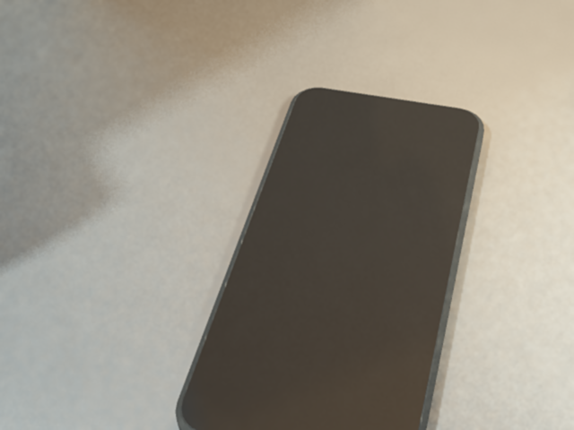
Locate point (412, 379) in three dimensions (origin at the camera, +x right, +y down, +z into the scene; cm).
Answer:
(3.6, 4.7, 27.5)

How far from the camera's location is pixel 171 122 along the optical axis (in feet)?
1.175

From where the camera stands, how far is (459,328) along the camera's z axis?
295mm

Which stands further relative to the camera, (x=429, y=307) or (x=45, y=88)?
(x=45, y=88)

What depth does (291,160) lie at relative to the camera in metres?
0.332

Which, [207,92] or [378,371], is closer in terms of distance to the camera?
[378,371]

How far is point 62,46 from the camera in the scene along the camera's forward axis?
15.33 inches

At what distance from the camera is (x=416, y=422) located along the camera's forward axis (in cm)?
26.6

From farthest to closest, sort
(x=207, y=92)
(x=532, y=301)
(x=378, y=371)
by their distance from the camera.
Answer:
(x=207, y=92)
(x=532, y=301)
(x=378, y=371)

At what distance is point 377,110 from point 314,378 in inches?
4.41

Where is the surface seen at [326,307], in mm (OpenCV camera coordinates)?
(12, 28, 292)

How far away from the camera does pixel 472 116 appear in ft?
1.119

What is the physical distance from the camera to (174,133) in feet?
1.163

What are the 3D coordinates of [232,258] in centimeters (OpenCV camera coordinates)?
(-1.7, 1.4, 30.7)

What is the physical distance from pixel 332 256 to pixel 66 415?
0.095 meters

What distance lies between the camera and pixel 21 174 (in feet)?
1.132

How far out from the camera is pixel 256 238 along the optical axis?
310 mm

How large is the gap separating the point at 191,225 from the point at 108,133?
57mm

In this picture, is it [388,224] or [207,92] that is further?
[207,92]

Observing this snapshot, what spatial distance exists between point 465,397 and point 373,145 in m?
0.098

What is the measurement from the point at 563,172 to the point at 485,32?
7.8cm

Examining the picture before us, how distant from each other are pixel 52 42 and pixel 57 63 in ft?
0.044

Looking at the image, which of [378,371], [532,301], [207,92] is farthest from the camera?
[207,92]
